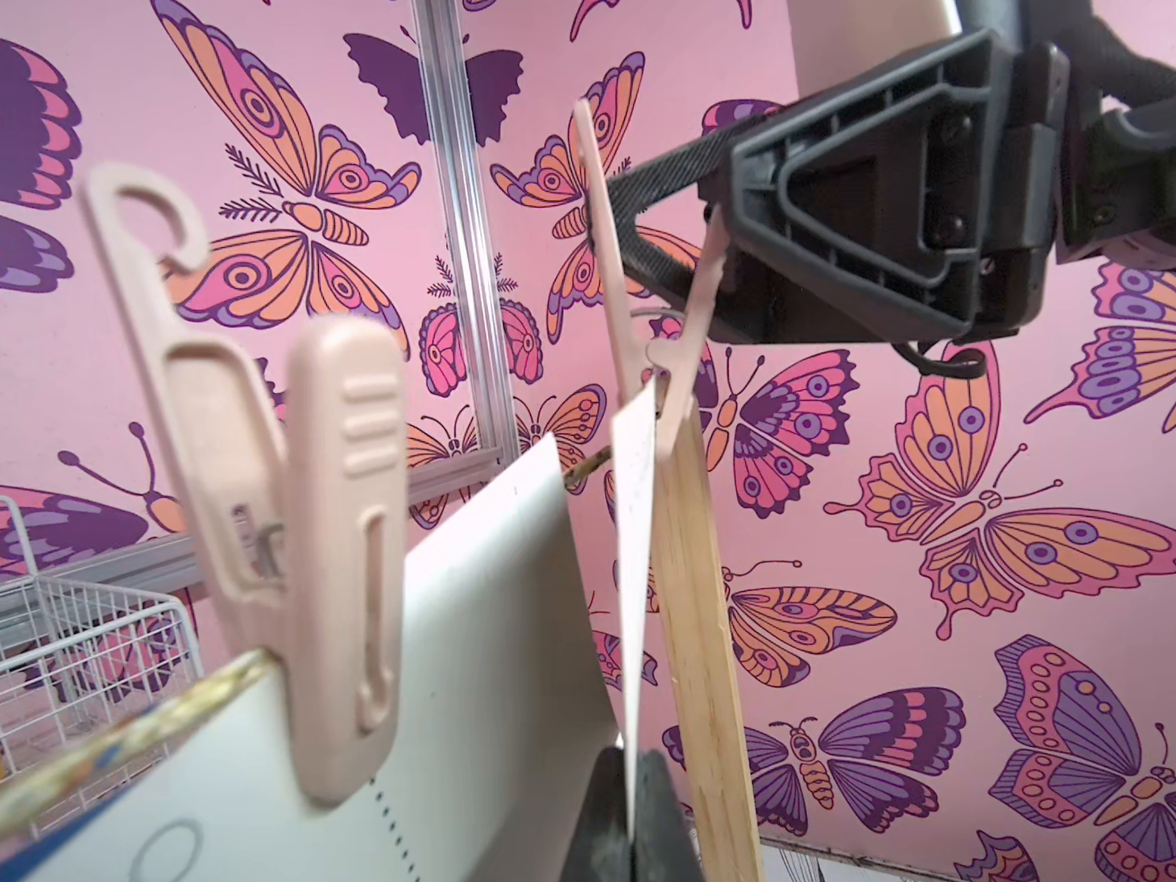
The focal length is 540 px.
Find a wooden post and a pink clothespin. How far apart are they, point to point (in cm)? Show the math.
Wooden post: pixel (689, 581), depth ≈ 21.7 cm
Pink clothespin: pixel (291, 494), depth ≈ 6.4 cm
Difference in the image plane ≈ 7.3 cm
Depth difference = 21.7 − 6.4 = 15.3 cm
Distance = √(difference in the image plane² + depth difference²) = √(7.3² + 15.3²) = 17.0 cm
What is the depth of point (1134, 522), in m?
0.440
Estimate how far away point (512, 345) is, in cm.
66.5
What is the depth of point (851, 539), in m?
0.532
